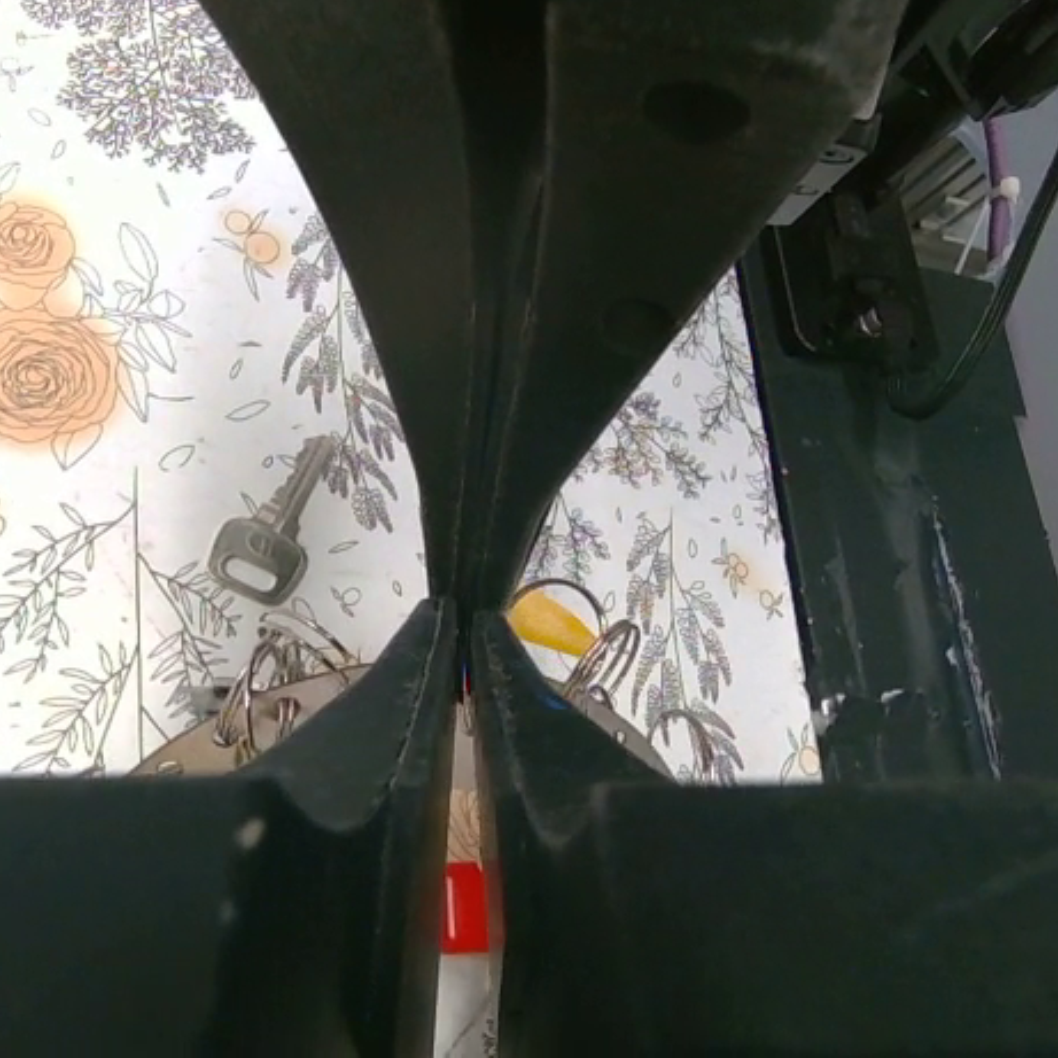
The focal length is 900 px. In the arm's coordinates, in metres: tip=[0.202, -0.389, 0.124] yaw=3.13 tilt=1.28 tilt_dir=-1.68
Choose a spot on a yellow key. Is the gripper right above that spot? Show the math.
Yellow key: pixel (538, 620)
Spot straight below the gripper: (462, 624)
Gap right in the image: about 0.057 m
Gap up in the image: about 0.032 m
Image right, in the arm's axes = (cos(yaw), sin(yaw)) = (cos(3.13), sin(3.13)) = (-1.000, 0.012)
Image up, in the arm's axes = (-sin(yaw), cos(yaw)) = (-0.012, -1.000)
Move = gap right * image right + gap up * image up = 0.057 * (-1.000, 0.012) + 0.032 * (-0.012, -1.000) = (-0.057, -0.031) m
Goal = tip + move = (0.202, -0.389) + (-0.057, -0.031) = (0.145, -0.420) m
Length of the move = sqrt((-0.057)^2 + (-0.031)^2) = 0.065 m
Lined up (within 0.02 m)? 0.065 >= 0.02, so no
